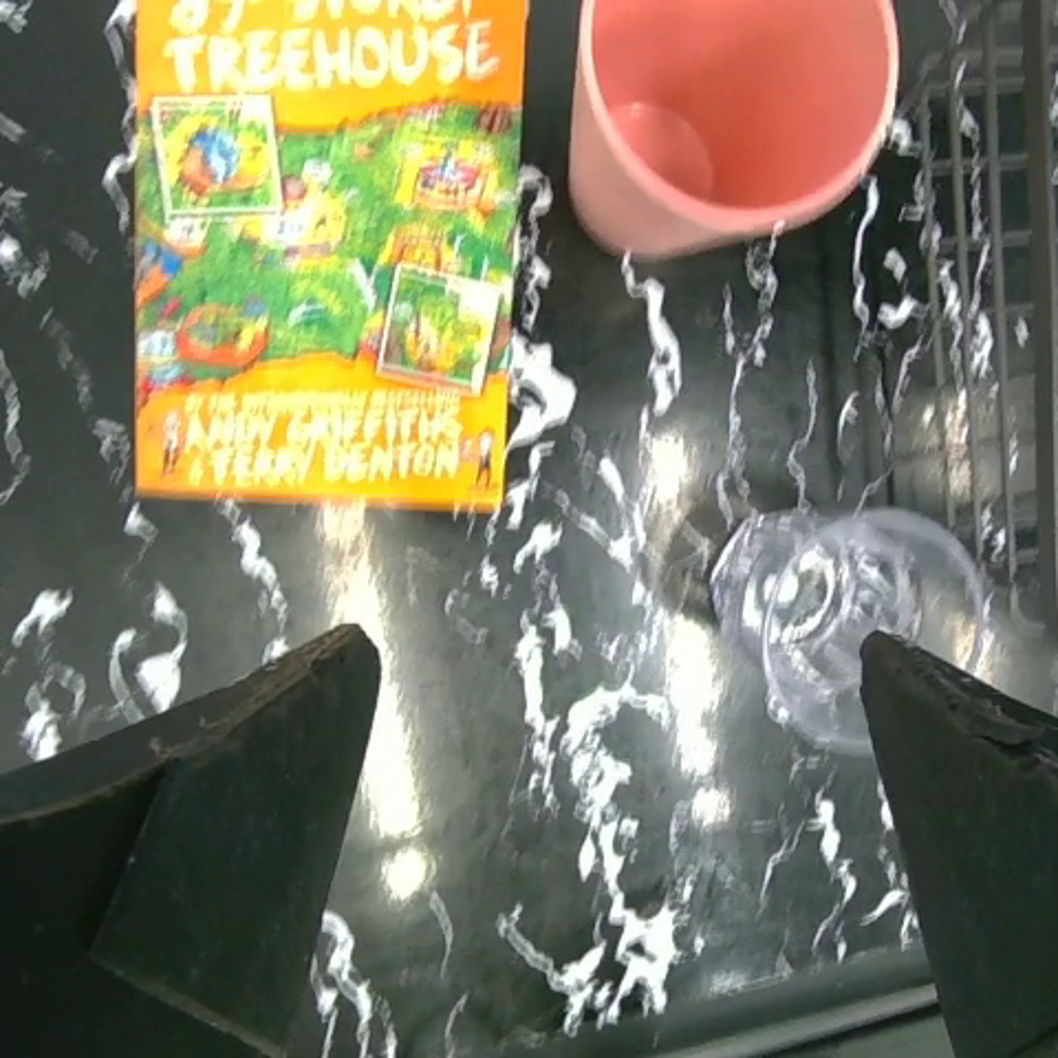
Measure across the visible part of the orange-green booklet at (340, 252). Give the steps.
Real span ~ 12.9 cm
Edges: (138, 250), (513, 255)
Span in the image = sqrt((513 - 138)**2 + (255 - 250)**2) = 375 px
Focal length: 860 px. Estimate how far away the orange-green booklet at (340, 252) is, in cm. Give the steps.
Distance from the camera = focal length * real span / span in the image = 860 * 12.9 / 375 = 29.6 cm
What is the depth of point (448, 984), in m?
0.379
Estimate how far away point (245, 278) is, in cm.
30.2
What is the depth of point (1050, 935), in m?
0.084
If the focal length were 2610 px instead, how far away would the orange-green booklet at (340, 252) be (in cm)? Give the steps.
Distance from the camera = focal length * real span / span in the image = 2610 * 12.9 / 375 = 89.8 cm
